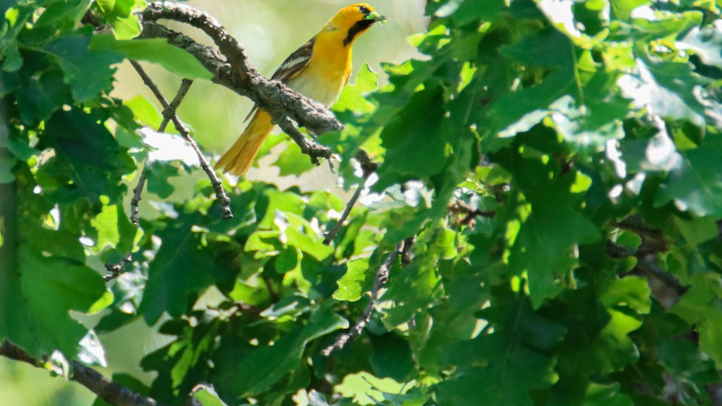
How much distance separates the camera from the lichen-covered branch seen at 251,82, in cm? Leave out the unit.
143.2

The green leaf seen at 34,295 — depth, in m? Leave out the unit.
1.100

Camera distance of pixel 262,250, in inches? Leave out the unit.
57.6

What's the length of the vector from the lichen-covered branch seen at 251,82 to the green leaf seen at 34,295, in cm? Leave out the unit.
38.7

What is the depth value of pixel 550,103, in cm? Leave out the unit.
97.5

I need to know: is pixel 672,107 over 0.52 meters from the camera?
yes

